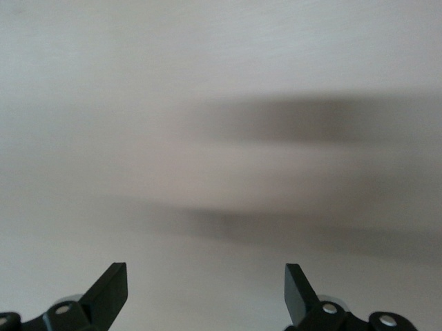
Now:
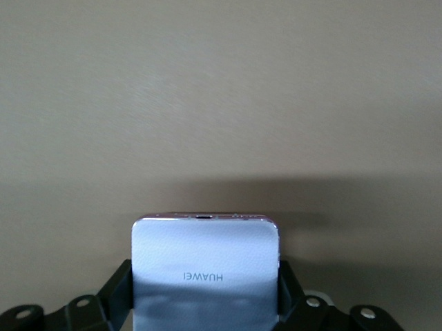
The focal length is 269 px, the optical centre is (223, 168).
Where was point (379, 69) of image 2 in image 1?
out of view
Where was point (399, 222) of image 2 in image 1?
out of view
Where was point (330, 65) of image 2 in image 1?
out of view
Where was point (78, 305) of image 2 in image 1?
on the gripper
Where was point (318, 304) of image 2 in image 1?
on the gripper
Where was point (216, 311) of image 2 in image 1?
out of view
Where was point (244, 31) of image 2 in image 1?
out of view
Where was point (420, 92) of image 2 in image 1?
out of view
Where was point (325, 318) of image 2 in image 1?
on the gripper
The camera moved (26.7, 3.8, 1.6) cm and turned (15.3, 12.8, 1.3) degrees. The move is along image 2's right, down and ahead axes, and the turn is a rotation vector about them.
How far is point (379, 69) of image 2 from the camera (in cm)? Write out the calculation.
Same point in image 1: out of view, so can't triangulate
Estimated depth ~ 14.8 cm
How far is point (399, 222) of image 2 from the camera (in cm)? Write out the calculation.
Same point in image 1: out of view, so can't triangulate
Estimated depth ~ 15.4 cm
